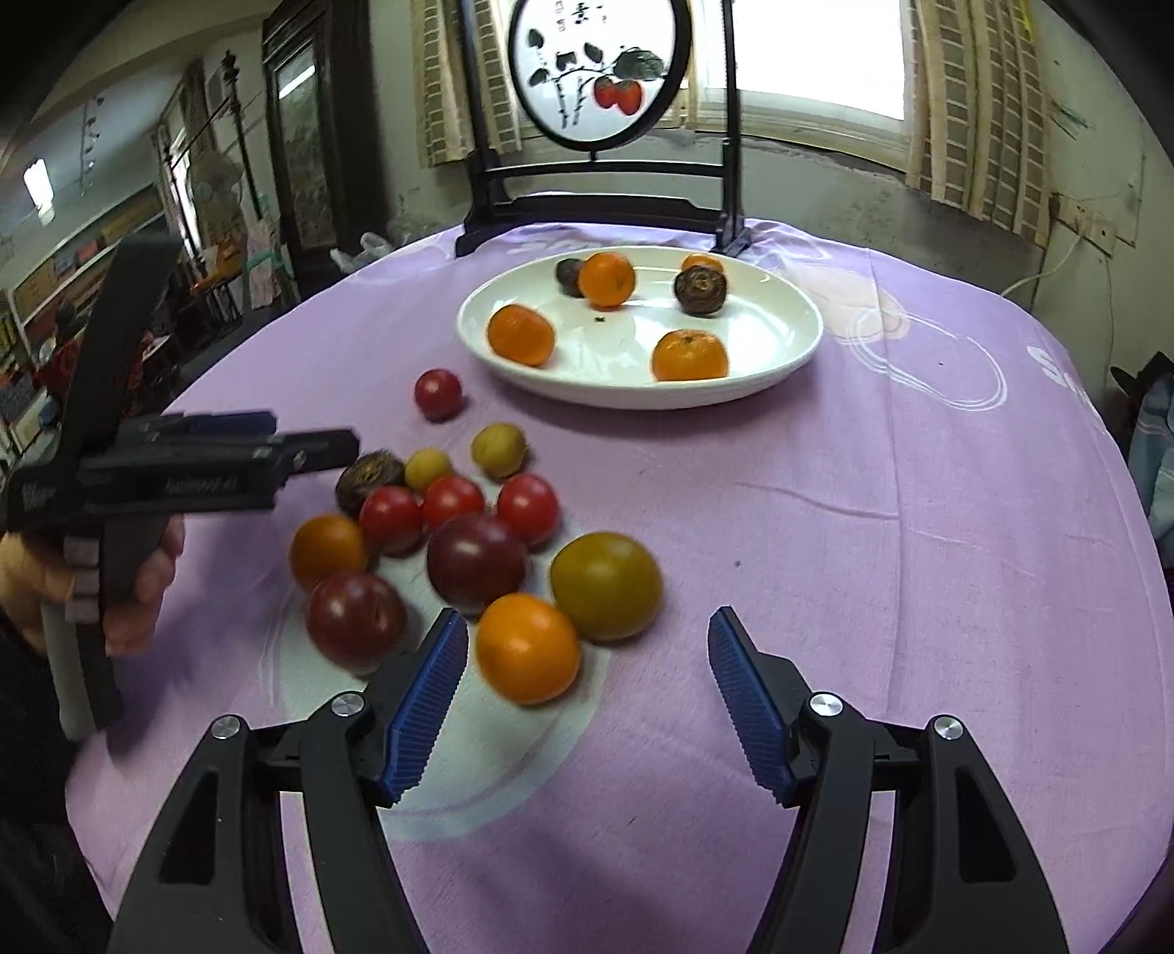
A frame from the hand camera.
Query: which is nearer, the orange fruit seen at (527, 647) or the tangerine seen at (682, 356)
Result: orange fruit
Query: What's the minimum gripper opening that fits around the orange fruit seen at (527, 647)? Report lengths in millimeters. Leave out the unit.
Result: 35
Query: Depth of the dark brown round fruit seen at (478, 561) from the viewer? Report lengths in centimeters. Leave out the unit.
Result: 15.5
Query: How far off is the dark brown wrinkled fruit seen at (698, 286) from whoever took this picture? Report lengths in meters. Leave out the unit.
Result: 0.308
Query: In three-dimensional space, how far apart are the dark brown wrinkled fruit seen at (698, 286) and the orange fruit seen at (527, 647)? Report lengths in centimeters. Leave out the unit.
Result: 28.9
